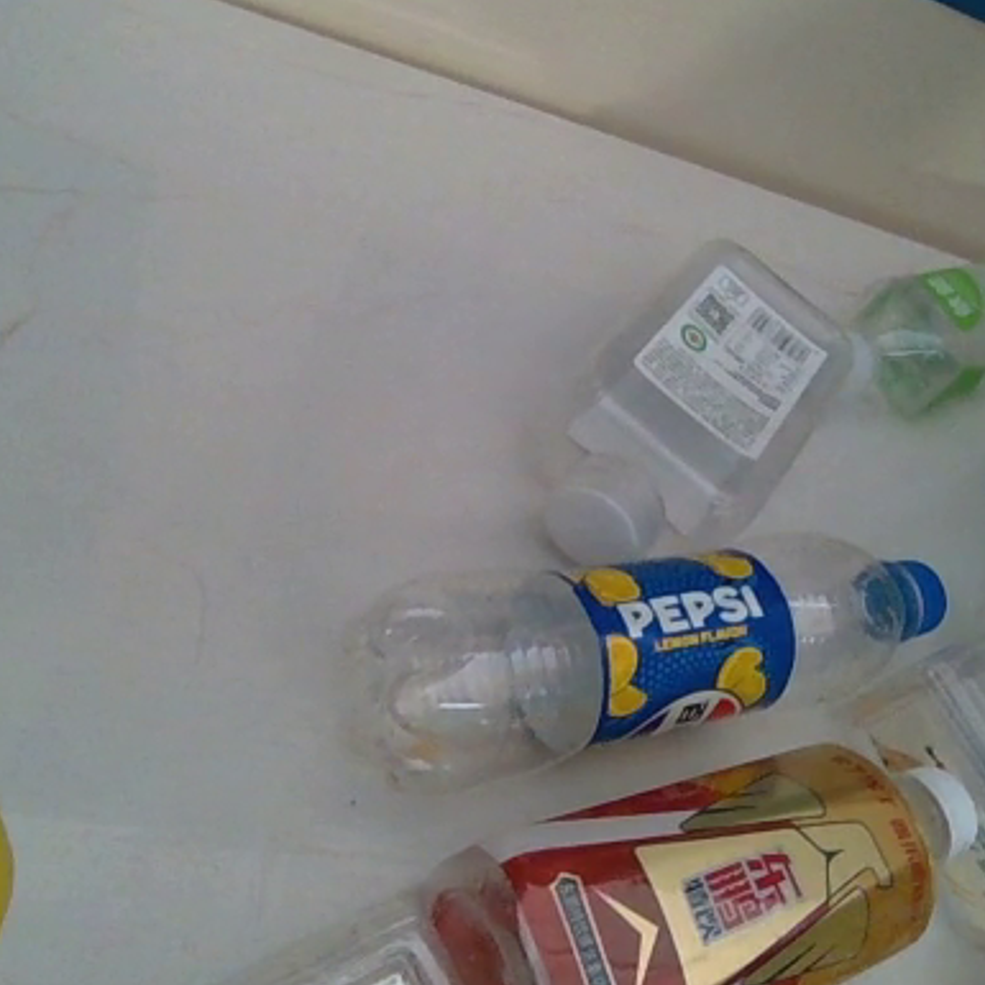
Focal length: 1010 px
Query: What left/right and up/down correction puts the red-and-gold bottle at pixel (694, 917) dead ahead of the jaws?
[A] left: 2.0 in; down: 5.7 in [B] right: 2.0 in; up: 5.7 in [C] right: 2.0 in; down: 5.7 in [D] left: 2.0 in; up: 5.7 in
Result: C
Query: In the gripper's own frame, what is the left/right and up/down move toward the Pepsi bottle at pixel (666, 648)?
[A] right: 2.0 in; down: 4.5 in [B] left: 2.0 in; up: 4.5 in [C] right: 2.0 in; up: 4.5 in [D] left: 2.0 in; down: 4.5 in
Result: A
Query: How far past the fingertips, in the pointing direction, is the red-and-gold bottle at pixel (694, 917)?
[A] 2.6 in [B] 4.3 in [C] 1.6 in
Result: B
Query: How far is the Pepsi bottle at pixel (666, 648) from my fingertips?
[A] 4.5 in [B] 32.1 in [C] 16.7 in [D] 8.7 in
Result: D
